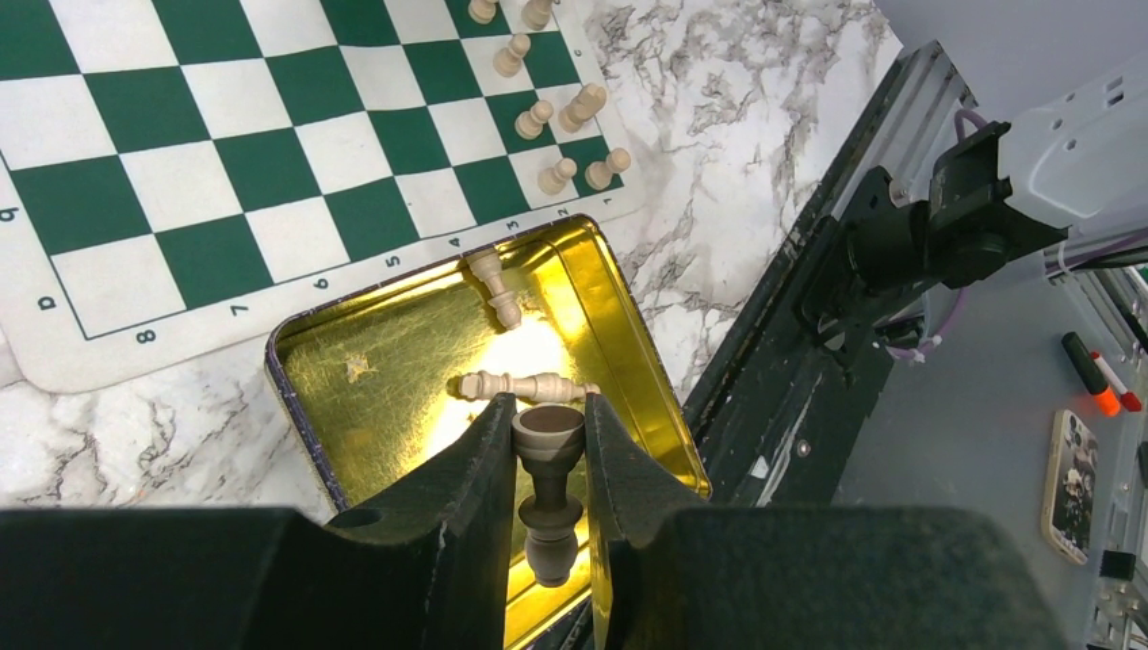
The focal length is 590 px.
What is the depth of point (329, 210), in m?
0.294
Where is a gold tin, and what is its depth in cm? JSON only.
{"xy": [368, 358], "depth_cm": 28.9}
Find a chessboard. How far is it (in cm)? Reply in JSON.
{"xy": [264, 149], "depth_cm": 28.3}
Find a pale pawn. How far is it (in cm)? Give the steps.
Pixel: (600, 172)
Endpoints: (589, 184), (626, 150)
Apparent size = √((626 − 589)² + (184 − 150)²) = 50 px
Actual size ≈ 3.3 cm
Depth = focal length × actual size ÷ apparent size = 590 × 3.3 ÷ 50 = 38.9 cm
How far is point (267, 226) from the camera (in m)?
0.278
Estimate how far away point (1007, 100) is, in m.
0.634
